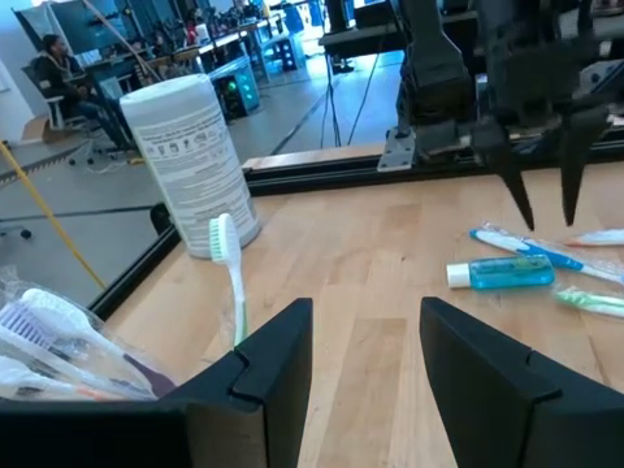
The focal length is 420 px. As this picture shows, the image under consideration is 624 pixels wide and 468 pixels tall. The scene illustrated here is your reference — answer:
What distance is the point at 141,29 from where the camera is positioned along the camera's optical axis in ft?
13.60

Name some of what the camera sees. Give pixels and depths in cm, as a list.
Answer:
- person (60, 65): 433.4 cm

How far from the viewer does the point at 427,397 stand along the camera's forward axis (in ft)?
0.99

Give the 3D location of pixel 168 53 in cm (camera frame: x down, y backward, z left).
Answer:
(-182.9, -432.2, 145.4)

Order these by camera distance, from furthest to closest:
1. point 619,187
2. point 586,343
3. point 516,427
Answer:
point 619,187 > point 586,343 > point 516,427

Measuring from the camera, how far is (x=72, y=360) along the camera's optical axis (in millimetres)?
216

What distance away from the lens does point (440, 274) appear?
1.354 feet

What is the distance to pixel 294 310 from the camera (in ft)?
0.32

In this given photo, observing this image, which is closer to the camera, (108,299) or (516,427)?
(516,427)

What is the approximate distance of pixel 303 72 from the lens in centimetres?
547.1

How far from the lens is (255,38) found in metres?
5.19

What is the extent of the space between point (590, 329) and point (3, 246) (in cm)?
385.1

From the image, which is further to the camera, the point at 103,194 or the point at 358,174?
the point at 103,194

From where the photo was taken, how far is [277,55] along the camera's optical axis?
17.803 feet

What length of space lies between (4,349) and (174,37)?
16.188 ft

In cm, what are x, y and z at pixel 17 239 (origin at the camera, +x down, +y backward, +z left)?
(4.5, -324.8, 223.5)

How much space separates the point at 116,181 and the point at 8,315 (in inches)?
163.18

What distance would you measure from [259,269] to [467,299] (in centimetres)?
24.1
